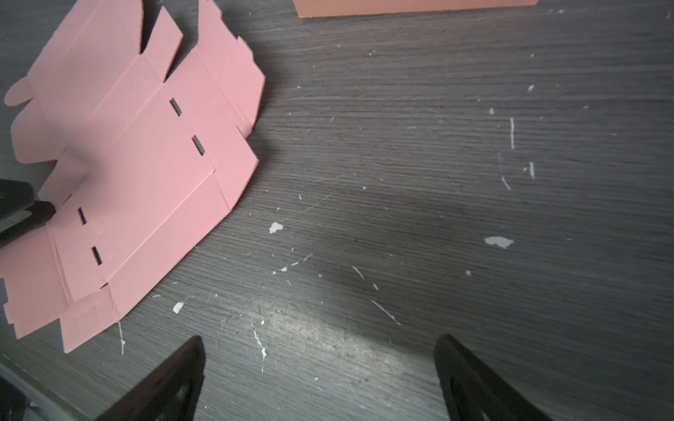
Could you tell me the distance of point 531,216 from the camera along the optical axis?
12.5 cm

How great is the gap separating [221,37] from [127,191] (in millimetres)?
155

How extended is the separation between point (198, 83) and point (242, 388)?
0.751ft

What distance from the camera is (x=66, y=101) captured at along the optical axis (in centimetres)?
26.0

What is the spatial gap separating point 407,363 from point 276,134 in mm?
165

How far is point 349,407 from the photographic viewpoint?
145 millimetres

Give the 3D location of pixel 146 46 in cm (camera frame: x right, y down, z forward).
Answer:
(-16.9, -15.1, 22.8)

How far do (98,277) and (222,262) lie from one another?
141 mm

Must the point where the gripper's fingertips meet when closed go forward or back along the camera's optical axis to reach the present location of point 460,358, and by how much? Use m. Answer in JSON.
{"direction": "back", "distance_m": 0.017}

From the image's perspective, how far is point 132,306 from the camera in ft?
0.675

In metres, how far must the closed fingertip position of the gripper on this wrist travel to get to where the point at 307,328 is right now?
0.067

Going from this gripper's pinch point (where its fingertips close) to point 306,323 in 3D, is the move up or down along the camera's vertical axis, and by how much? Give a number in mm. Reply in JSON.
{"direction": "down", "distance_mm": 19}

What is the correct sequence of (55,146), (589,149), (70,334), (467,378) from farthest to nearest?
1. (55,146)
2. (70,334)
3. (589,149)
4. (467,378)

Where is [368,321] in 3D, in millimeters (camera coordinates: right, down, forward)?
(29, 63, 146)

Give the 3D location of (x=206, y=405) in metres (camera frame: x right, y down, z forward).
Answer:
(-0.085, 0.134, 0.176)

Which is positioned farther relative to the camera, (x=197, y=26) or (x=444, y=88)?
(x=197, y=26)

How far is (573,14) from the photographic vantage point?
0.127 m

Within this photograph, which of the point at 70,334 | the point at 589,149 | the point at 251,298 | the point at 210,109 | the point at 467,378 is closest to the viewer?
the point at 467,378

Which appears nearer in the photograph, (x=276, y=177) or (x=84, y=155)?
(x=276, y=177)

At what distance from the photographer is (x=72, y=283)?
9.11 inches

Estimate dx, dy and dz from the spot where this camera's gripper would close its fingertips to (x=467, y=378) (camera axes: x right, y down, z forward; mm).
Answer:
(47, -2, -20)

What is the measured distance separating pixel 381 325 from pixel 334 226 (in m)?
0.064

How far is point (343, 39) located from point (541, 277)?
18.1 centimetres

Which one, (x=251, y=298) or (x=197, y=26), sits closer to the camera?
(x=251, y=298)

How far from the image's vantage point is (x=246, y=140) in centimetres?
18.3

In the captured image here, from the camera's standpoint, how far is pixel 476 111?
0.137 metres

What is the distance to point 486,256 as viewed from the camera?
130 mm
